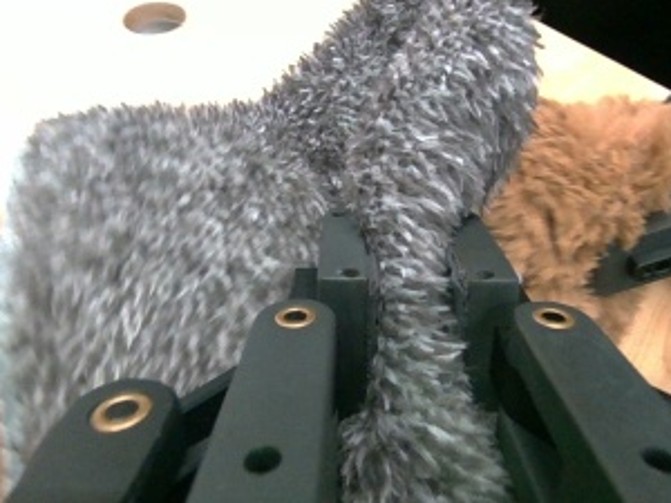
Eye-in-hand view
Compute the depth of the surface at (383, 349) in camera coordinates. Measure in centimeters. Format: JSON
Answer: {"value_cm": 8.8}
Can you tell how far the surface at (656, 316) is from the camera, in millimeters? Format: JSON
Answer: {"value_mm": 245}
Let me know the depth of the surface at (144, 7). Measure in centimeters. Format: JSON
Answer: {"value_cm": 39.1}
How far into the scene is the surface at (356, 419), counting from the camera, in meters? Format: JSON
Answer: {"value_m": 0.085}
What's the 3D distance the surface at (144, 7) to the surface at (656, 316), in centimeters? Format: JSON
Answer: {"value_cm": 41.8}
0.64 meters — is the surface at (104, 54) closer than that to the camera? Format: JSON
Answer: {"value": true}
